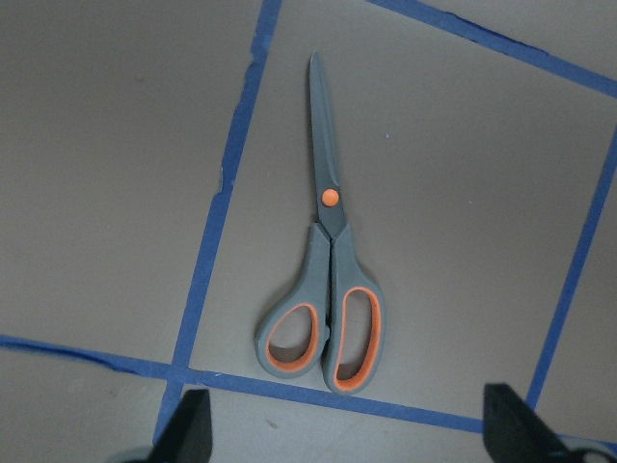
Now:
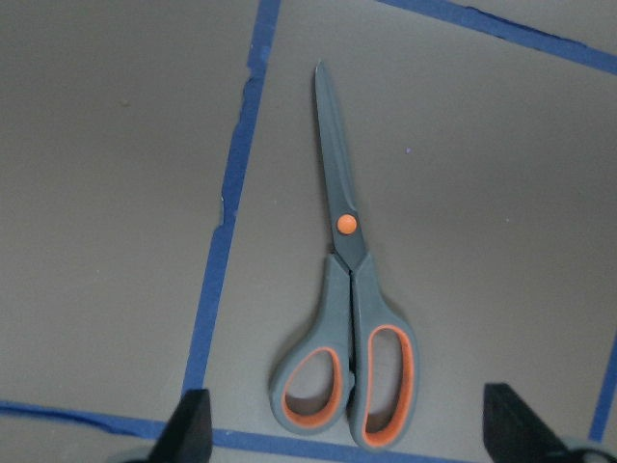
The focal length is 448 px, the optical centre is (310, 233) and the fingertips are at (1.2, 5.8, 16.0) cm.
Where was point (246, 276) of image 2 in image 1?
[239, 238]
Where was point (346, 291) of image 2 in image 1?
[326, 256]
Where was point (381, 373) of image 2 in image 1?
[352, 329]
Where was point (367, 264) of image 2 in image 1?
[346, 233]
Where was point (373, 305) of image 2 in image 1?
[349, 269]
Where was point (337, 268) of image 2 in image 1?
[320, 236]
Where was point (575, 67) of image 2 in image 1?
[536, 71]
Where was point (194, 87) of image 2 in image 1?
[202, 67]
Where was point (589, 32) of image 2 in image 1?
[551, 41]
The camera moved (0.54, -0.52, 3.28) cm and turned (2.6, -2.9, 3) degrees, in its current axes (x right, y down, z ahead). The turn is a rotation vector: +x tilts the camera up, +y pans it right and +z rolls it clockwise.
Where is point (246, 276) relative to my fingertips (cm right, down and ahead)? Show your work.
In image 1: (239, 238)
Lens distortion: small
Corrected for the turn = (239, 238) rotated by (-2.6, 2.9, -3) degrees = (263, 261)
Disparity in x = 263 - 246 = 17 px
Pixels from centre = 263 - 310 = -47 px
Depth = (focal length * move right - pixels from centre * move ahead) / disparity = (448 * 0.54 - (-47) * 3.28) / 17 = (241.92 - (-154.16)) / 17 = 396.08 / 17 = 23.3 cm
Right of the camera = (x - centre x) * depth / focal length = (246 - 310) * 23.3 / 448 = -3.3 cm
Down from the camera = (y - centre y) * depth / focal length = (276 - 233) * 23.3 / 448 = 2.2 cm
From the fingertips = (right, down, depth) - fingertips = (-3.3, 2.2, 23.3) - (1.2, 5.8, 16.0) = (-4.5, -3.6, 7.3) cm
Would the fingertips close on that exact spot? no
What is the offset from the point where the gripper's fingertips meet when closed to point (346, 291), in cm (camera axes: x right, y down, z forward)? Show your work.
In image 1: (326, 256)
Lens distortion: small
Corrected for the turn = (326, 256) rotated by (-2.6, 2.9, -3) degrees = (351, 275)
Disparity in y = 275 - 291 = -16 px
Pixels from centre = 275 - 233 = 42 px
Depth = (focal length * move down - pixels from centre * move ahead) / disparity = (448 * (-0.52) - 42 * 3.28) / (-16) = (-232.96 - 137.76) / (-16) = -370.72 / (-16) = 23.2 cm
Right of the camera = (x - centre x) * depth / focal length = (346 - 310) * 23.2 / 448 = 1.9 cm
Down from the camera = (y - centre y) * depth / focal length = (291 - 233) * 23.2 / 448 = 3.0 cm
From the fingertips = (right, down, depth) - fingertips = (1.9, 3.0, 23.2) - (1.2, 5.8, 16.0) = (0.7, -2.8, 7.2) cm
Would the fingertips close on that exact spot? no
